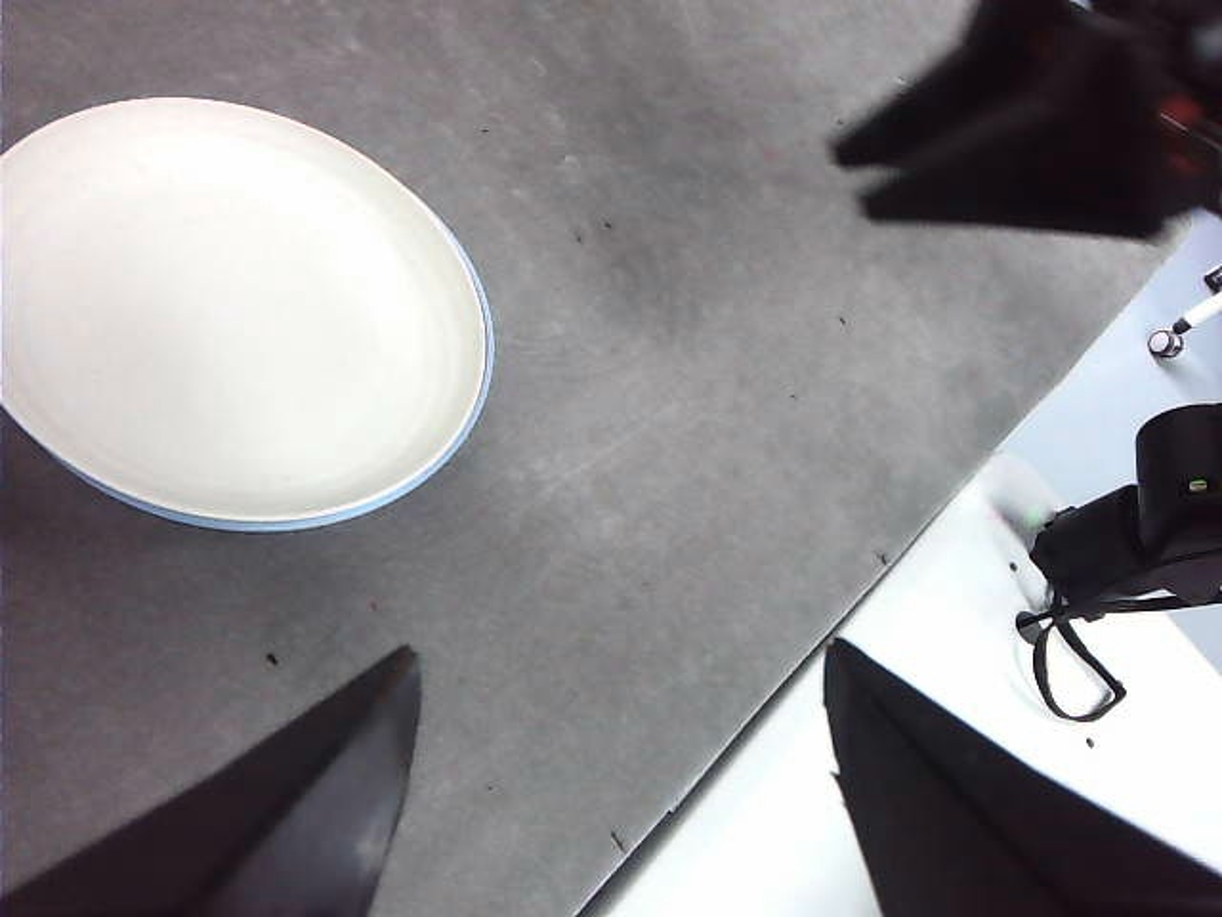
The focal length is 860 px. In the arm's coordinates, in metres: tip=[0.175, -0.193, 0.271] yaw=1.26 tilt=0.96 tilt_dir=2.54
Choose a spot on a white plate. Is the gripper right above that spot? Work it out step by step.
White plate: at (249, 339)
Spot straight below the gripper: (380, 865)
Offset right in the picture ≈ -0.083 m
Offset up in the picture ≈ 0.178 m
Picture right, in the arm's axes = (cos(yaw), sin(yaw)) = (cos(1.26), sin(1.26)) = (0.306, 0.952)
Picture up, in the arm's axes = (-sin(yaw), cos(yaw)) = (-0.952, 0.306)
Move = offset right × picture right + offset up × picture up = -0.083 × (0.306, 0.952) + 0.178 × (-0.952, 0.306) = (-0.195, -0.025) m
New position = tip + move = (0.175, -0.193) + (-0.195, -0.025) = (-0.020, -0.218) m
Length of the move = √((-0.195)² + (-0.025)²) = 0.197 m
Lined up (within 0.02 m)? 0.197 ≥ 0.02, so no
